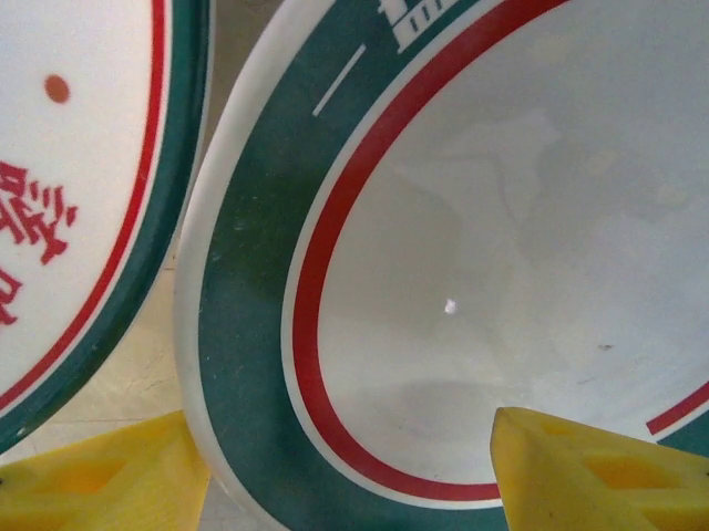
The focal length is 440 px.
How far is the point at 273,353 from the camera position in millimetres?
88

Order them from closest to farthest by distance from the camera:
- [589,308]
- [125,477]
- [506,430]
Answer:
[125,477], [506,430], [589,308]

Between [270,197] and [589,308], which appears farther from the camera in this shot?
[589,308]

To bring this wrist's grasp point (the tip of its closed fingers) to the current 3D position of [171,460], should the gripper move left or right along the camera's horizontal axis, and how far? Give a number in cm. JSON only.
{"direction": "left", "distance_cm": 3.1}

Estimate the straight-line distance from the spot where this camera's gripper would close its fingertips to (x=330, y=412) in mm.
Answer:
13

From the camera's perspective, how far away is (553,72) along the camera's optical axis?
0.079m

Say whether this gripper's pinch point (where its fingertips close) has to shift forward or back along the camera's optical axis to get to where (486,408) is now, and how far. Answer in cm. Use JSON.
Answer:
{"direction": "forward", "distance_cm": 3.0}

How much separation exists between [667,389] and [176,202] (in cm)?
15.5

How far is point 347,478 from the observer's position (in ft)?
0.376

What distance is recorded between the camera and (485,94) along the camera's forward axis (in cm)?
7.8

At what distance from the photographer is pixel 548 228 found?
97 millimetres

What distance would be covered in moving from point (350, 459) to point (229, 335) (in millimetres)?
56

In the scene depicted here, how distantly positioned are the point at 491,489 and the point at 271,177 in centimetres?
11.9

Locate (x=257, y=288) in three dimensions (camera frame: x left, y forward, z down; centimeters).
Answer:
(1.6, 7.8, 0.4)

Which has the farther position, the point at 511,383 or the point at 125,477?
the point at 511,383

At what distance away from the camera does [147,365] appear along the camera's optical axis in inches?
3.55

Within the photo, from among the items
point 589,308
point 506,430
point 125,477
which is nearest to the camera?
point 125,477

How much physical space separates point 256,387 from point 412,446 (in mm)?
55

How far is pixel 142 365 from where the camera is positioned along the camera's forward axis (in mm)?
90

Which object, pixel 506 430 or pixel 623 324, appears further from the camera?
pixel 623 324

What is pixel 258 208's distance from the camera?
7.0 cm

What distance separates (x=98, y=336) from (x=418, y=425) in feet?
0.271

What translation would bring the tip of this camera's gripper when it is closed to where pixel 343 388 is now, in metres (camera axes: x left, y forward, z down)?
(0.002, 0.011, -0.006)

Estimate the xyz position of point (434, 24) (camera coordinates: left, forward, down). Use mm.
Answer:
(-13, 66, -37)

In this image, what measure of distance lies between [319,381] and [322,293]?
2.3 cm

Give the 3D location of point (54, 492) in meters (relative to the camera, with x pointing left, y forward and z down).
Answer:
(0.044, 0.064, 0.034)

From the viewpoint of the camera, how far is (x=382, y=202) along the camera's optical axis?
83 millimetres
